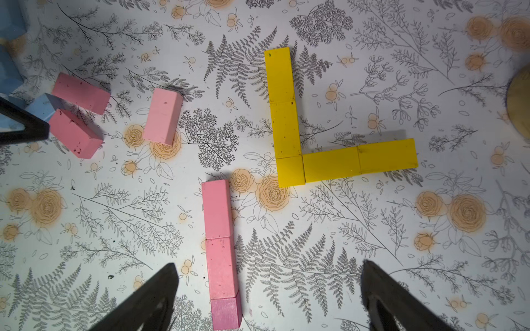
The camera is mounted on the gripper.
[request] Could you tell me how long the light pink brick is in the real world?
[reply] 6.2 centimeters
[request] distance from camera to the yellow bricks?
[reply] 21.4 centimeters
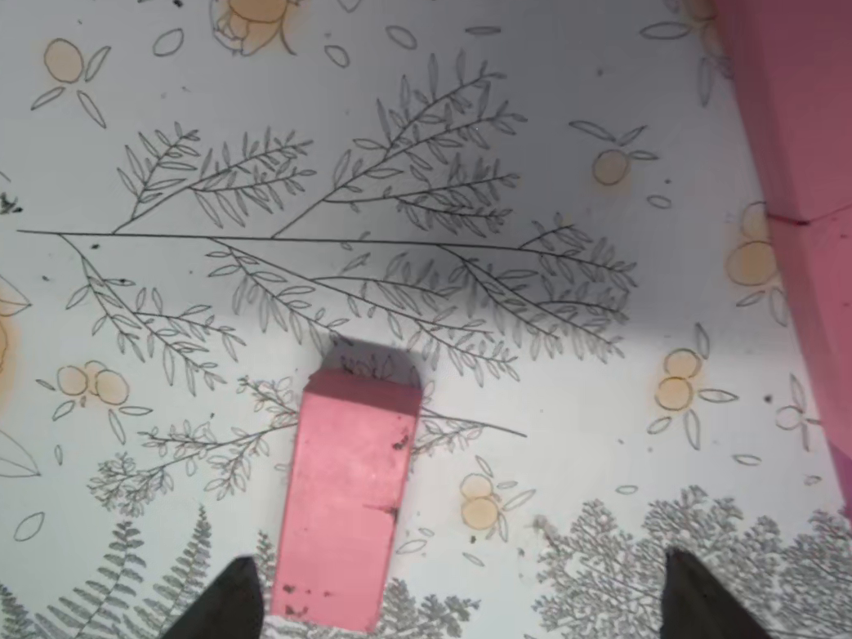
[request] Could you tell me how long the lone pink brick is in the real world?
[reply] 6.3 centimeters
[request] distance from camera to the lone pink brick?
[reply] 13.8 centimeters
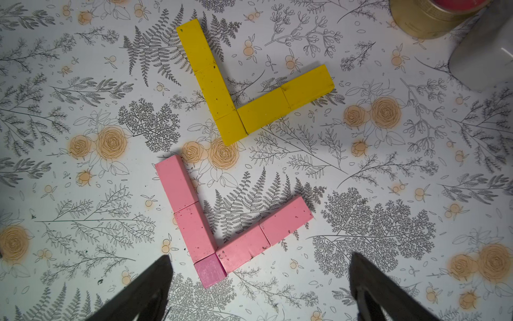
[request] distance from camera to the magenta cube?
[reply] 21.6 centimeters
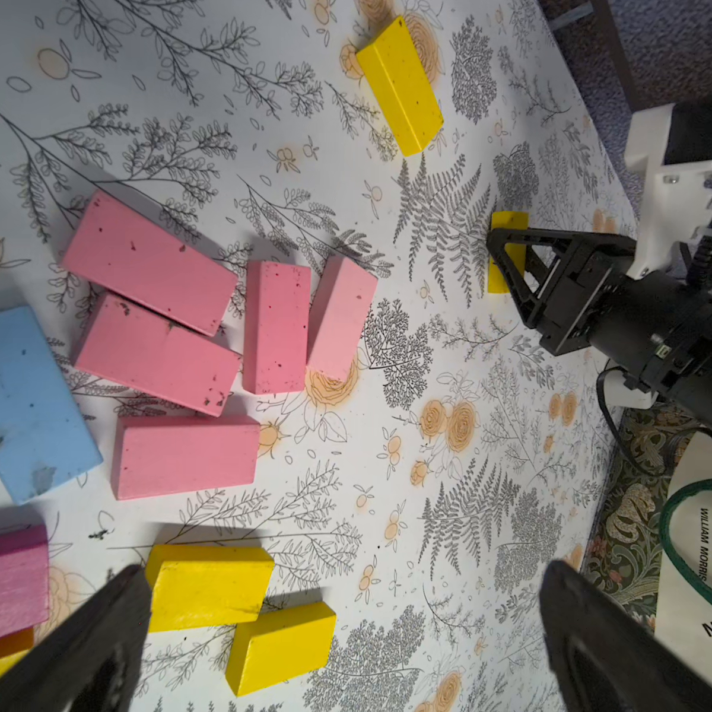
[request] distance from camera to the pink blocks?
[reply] 15.5 centimeters
